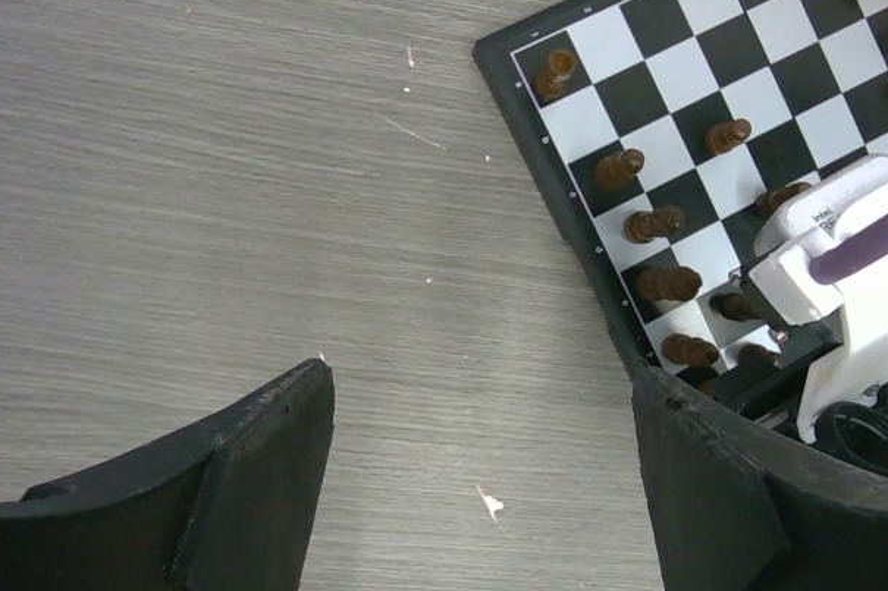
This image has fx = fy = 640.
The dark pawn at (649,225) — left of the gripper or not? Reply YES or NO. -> NO.
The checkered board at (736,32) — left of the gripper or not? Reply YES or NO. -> NO.
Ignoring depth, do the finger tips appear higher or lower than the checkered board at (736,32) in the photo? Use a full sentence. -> The finger tips are lower in the photo.
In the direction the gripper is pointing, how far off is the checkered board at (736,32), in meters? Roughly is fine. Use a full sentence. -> Depth-wise, along the approach, the checkered board at (736,32) lies in front of the fingers by 0.25 meters.
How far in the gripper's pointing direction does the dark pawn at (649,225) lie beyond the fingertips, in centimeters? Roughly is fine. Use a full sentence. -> In the gripper's forward direction, the gap from the tips to the dark pawn at (649,225) measures 15 centimeters.
